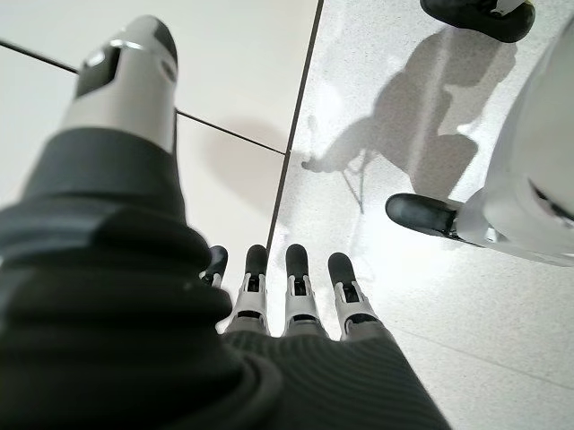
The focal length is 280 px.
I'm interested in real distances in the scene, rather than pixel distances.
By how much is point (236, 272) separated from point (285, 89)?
0.333m

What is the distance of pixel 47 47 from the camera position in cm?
17.1

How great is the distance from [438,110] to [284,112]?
0.987ft

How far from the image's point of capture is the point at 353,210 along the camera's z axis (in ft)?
1.989

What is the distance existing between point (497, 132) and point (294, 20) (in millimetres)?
416

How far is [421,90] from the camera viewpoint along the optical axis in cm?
56.5

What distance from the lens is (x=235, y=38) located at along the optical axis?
335 mm

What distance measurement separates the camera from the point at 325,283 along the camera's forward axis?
2.064 feet

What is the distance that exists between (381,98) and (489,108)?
186mm

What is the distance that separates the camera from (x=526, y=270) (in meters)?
0.527

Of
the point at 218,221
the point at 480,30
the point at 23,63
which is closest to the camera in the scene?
the point at 23,63

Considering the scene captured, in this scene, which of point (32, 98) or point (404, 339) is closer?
point (32, 98)

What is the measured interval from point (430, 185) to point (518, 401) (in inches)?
16.84

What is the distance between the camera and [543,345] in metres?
0.522

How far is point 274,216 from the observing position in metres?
0.625

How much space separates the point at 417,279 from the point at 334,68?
467mm

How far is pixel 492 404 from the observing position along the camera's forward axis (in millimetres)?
548

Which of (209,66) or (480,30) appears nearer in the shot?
(209,66)

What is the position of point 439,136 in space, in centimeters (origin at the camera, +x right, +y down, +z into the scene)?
(33.1, -12.0, 55.9)

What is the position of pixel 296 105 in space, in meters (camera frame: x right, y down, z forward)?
(0.059, -0.194, 0.589)

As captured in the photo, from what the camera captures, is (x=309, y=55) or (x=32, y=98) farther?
(x=309, y=55)

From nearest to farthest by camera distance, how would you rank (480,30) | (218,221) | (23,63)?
1. (23,63)
2. (218,221)
3. (480,30)

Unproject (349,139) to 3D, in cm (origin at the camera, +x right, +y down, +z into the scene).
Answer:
(17.4, -12.7, 60.5)
